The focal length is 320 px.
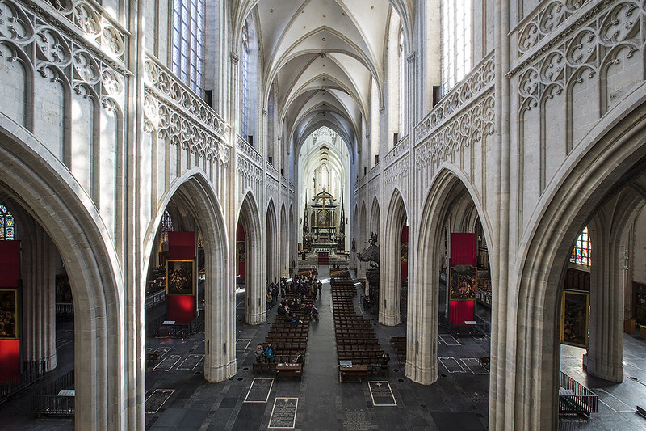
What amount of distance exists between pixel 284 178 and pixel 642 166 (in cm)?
2507

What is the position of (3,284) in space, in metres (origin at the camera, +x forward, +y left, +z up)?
(9.52, 9.56, -2.05)

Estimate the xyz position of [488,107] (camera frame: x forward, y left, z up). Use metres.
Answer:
(6.88, -3.57, 2.32)

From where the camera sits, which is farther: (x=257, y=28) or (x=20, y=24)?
(x=257, y=28)

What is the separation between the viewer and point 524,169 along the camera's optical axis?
574 cm

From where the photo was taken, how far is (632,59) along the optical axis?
3857 mm

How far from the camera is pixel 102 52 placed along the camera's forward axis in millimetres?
5316

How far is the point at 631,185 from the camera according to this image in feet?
27.3

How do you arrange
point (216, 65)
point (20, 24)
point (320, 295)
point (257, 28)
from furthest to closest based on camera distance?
point (320, 295) > point (257, 28) > point (216, 65) > point (20, 24)

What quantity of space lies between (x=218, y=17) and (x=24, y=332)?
42.5 feet

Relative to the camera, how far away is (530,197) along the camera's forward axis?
5.54 meters

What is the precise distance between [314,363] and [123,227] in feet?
30.4

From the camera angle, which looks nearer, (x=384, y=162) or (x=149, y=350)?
(x=149, y=350)

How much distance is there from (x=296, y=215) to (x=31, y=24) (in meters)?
33.6

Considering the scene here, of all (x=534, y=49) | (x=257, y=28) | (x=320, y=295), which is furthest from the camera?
(x=320, y=295)

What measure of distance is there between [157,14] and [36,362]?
1211cm

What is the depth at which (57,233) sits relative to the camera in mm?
4961

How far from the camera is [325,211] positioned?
176 ft

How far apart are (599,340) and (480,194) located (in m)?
8.61

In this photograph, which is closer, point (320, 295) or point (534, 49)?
point (534, 49)

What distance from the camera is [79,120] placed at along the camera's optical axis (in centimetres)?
497

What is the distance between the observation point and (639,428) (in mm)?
8320

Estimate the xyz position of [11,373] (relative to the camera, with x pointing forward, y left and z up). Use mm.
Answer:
(10055, 9841, -5004)
